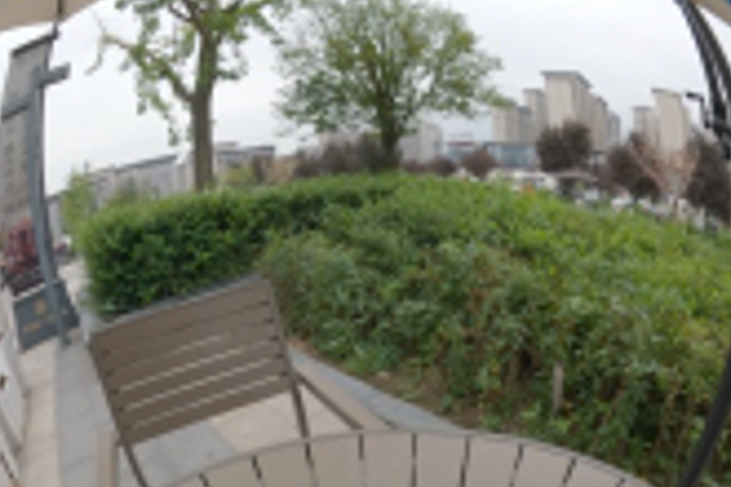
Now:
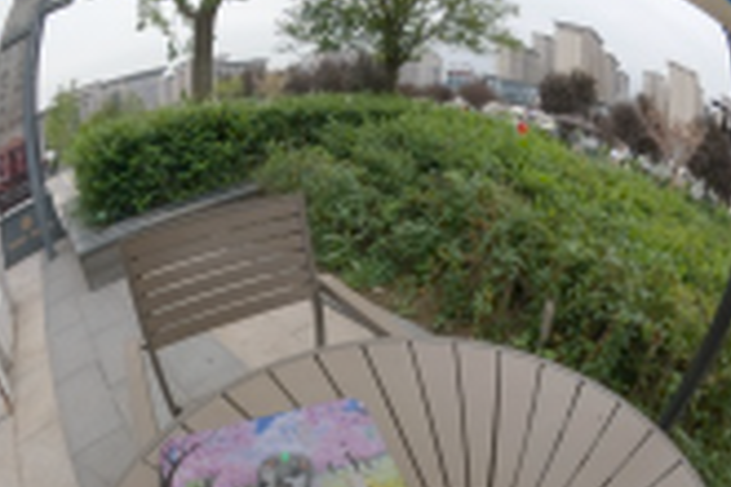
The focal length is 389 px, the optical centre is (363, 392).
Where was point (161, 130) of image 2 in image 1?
[162, 219]
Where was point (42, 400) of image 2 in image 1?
[47, 486]
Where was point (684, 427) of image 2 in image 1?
[712, 474]
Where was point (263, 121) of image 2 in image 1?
[263, 209]
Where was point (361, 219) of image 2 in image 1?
[360, 303]
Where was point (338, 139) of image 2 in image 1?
[336, 222]
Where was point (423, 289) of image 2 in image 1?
[428, 370]
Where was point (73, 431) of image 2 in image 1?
out of view
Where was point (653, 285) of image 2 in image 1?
[663, 328]
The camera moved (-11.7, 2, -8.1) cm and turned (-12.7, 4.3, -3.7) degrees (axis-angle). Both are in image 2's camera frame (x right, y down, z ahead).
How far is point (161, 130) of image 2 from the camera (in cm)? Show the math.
Match in image 1: (162, 219)
Lens distortion: too large to triangulate
Depth by eye ≈ 223.8 cm
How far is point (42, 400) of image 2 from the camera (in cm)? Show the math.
Match in image 1: (47, 486)
Lens distortion: too large to triangulate
Depth by eye ≈ 148.7 cm
